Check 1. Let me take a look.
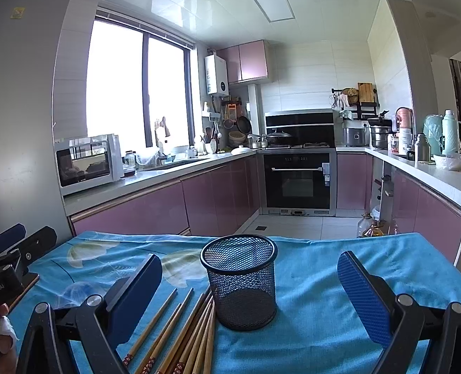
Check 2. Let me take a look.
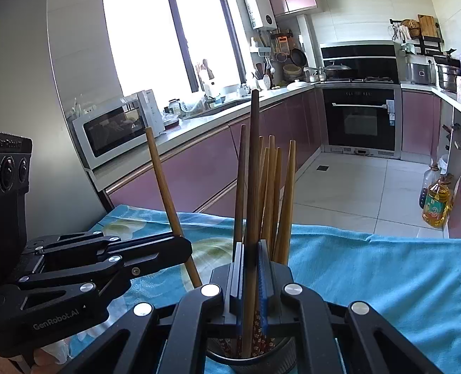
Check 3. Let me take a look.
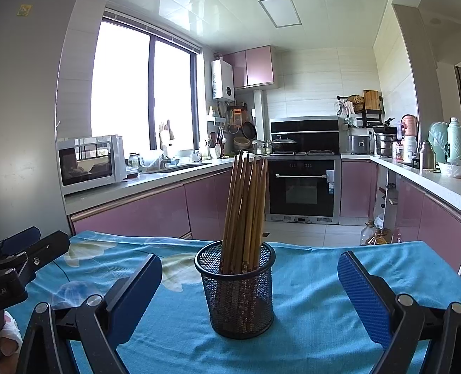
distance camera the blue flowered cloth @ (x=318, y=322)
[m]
0.21
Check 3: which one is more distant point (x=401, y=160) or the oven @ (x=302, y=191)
oven @ (x=302, y=191)
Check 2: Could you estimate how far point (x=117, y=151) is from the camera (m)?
0.90
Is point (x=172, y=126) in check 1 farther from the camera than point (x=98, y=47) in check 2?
yes
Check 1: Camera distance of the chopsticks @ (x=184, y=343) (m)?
0.21
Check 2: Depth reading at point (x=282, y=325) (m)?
0.06
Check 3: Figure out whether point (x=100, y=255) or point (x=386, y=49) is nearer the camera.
point (x=100, y=255)
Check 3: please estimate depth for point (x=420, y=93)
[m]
1.06
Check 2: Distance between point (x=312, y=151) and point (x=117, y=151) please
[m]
1.84
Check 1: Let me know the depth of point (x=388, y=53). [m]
1.40
